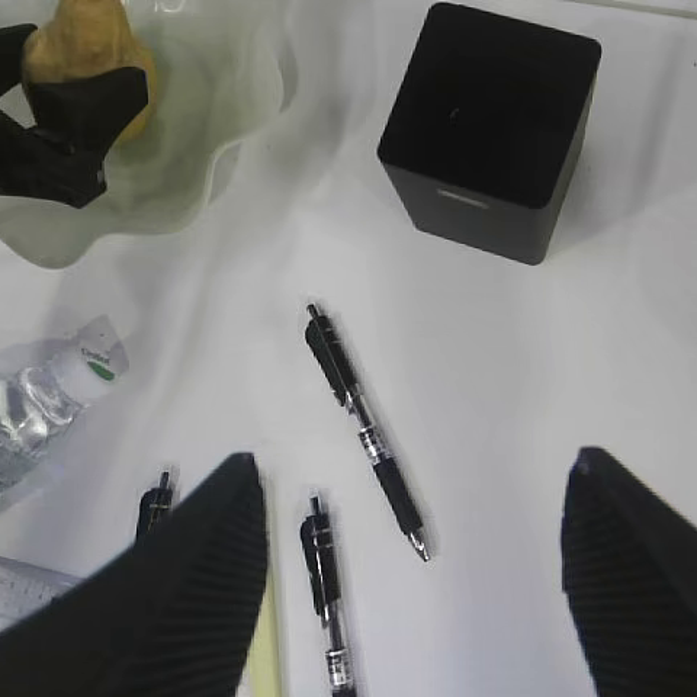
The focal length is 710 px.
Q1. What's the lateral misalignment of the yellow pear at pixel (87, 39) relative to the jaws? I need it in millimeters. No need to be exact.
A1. left: 148

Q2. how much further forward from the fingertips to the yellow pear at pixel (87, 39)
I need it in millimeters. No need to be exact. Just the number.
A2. 273

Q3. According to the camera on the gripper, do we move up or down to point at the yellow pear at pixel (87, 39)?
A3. up

